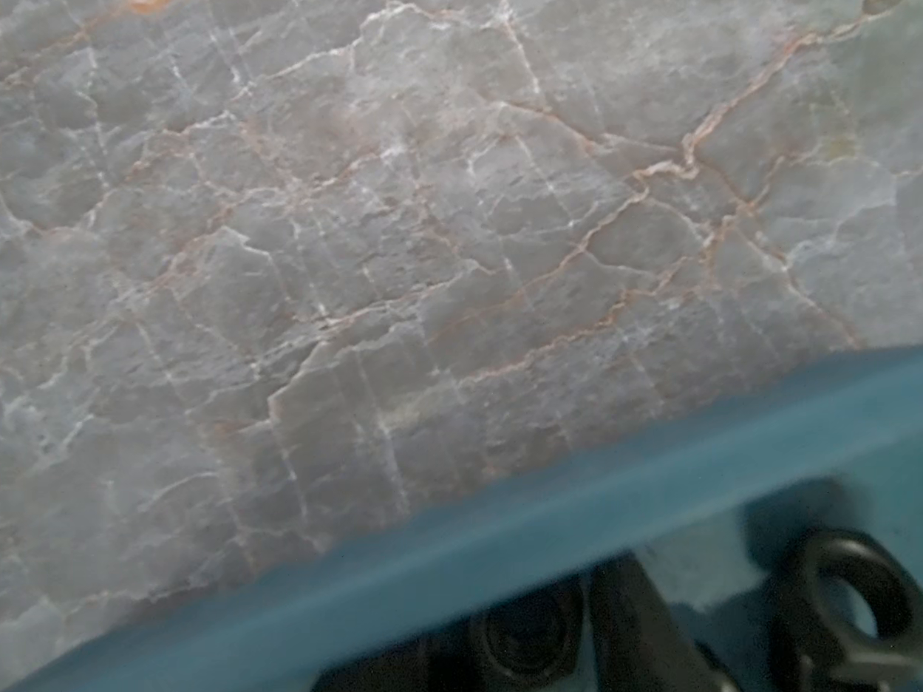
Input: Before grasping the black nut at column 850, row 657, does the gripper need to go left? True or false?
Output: False.
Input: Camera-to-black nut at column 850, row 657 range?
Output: About 3.3 inches.
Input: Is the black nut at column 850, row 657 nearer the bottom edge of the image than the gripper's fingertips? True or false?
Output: True.
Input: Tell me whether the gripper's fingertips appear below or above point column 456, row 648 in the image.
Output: Above.
